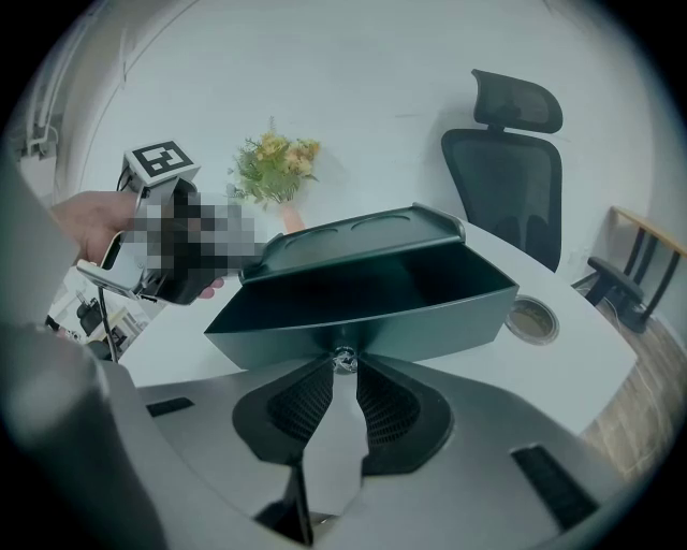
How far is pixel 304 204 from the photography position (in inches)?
20.48

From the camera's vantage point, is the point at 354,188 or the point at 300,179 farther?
the point at 354,188

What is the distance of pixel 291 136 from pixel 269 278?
1.646ft

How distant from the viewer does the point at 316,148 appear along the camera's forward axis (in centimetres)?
37.1

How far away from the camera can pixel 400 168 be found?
1.453ft

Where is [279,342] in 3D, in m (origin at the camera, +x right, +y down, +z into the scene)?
(-0.049, 0.053, 0.116)

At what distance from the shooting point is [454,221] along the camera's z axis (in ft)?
0.446

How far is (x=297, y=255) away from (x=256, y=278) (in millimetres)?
55

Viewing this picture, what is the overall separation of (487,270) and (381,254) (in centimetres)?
9.9

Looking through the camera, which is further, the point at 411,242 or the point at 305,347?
the point at 411,242

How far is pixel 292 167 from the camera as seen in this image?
35.1 cm

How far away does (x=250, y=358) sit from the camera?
12.7 centimetres

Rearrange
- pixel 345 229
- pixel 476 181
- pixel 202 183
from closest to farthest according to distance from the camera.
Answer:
pixel 345 229, pixel 476 181, pixel 202 183

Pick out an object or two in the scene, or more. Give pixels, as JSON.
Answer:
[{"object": "small metal knob", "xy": [345, 359]}, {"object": "black office chair", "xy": [506, 171]}]

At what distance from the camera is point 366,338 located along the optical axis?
11.0 cm

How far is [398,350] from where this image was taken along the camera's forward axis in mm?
116

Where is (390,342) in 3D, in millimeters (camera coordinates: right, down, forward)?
(35, 50, 112)

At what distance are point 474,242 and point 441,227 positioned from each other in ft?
0.558
